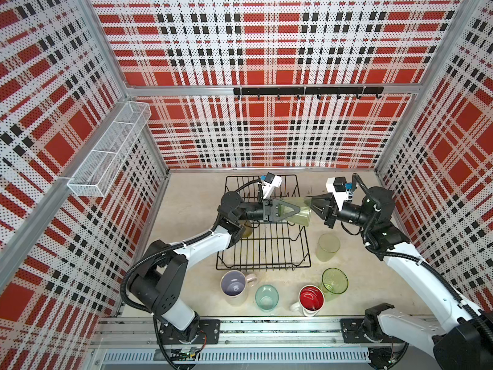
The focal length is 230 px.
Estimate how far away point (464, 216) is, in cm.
74.6
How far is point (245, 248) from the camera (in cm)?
92.3
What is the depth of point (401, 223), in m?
1.077
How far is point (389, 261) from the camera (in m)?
0.536
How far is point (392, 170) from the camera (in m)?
1.161
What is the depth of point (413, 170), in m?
0.997
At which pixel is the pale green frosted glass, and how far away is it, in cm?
(325, 251), 82.9 cm
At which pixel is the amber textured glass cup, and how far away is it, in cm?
(247, 232), 94.1 cm
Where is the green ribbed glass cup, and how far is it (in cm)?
(305, 203), 68.2 cm
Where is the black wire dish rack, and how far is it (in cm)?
(283, 244), 92.9 cm
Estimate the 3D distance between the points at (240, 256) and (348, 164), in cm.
78.5
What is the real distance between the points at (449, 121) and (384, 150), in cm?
37.3
